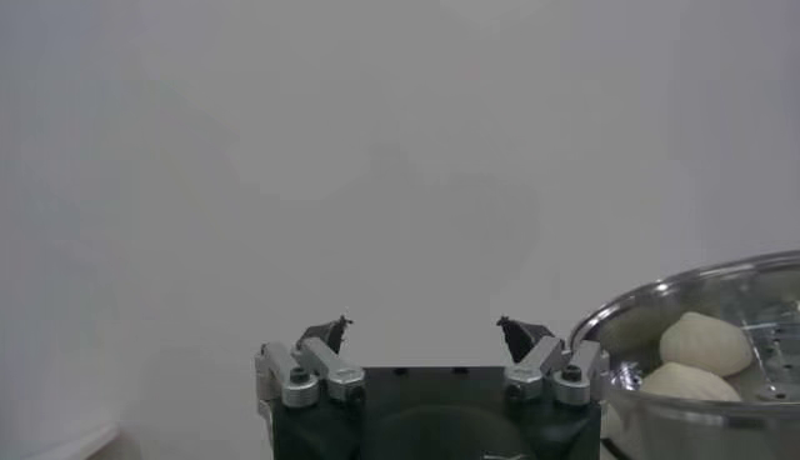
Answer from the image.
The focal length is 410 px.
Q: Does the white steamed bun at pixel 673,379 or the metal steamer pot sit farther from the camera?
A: The metal steamer pot
